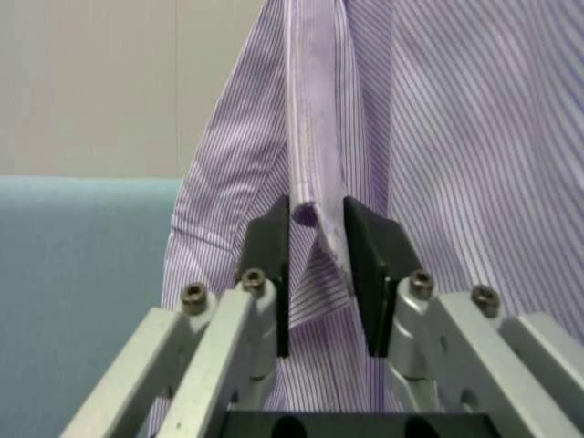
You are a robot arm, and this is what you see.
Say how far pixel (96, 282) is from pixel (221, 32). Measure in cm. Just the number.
43.8
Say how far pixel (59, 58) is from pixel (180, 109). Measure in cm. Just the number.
20.7
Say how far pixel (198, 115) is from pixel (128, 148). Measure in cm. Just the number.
14.4
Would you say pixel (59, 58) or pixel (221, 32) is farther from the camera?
pixel (221, 32)
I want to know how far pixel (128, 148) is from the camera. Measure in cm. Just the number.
56.9
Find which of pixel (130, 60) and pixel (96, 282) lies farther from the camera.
pixel (130, 60)
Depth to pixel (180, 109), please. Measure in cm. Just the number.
60.2
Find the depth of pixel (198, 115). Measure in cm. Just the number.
61.6
